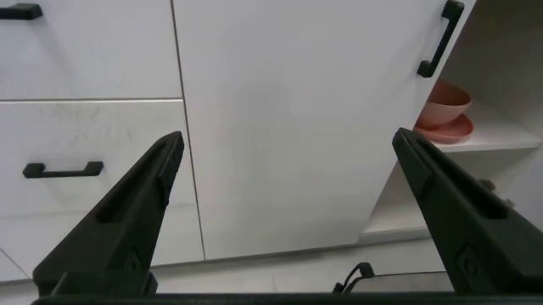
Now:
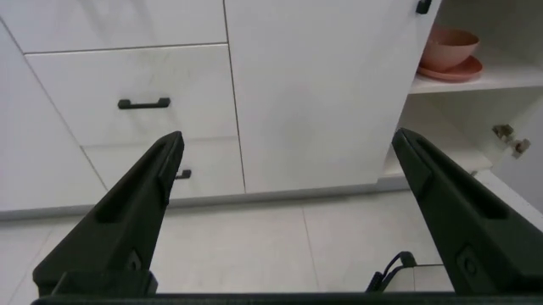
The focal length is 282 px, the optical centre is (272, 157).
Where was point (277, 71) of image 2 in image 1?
[248, 133]
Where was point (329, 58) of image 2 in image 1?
[313, 120]
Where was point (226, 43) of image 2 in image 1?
[181, 99]
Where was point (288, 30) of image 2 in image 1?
[264, 87]
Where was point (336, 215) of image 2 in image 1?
[310, 278]
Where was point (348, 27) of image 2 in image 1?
[338, 87]
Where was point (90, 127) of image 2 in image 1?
out of view
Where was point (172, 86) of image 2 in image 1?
[106, 148]
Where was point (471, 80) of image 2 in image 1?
[461, 142]
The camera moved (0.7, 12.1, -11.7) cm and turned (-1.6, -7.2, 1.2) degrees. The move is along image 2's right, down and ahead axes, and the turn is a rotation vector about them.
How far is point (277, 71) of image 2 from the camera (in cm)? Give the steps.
Match in image 1: (248, 133)
Lens distortion: small
Corrected for the turn = (248, 133) rotated by (1.6, 7.2, -1.2) degrees = (283, 125)
Parallax in y = 125 - 71 = 54 px
Pixels from centre = 125 - 157 = -32 px
Depth = (focal length · move down - pixels from centre · move ahead) / parallax = (282 · 12.1 - (-32) · (-11.7)) / 54 = (3412.2 - 374.4) / 54 = 3037.8 / 54 = 56.3 cm
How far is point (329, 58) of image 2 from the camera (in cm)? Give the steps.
Match in image 1: (313, 120)
Lens distortion: small
Corrected for the turn = (313, 120) rotated by (1.6, 7.2, -1.2) degrees = (349, 110)
Parallax in y = 110 - 58 = 52 px
Pixels from centre = 110 - 157 = -47 px
Depth = (focal length · move down - pixels from centre · move ahead) / parallax = (282 · 12.1 - (-47) · (-11.7)) / 52 = (3412.2 - 549.9) / 52 = 2862.3 / 52 = 55.0 cm
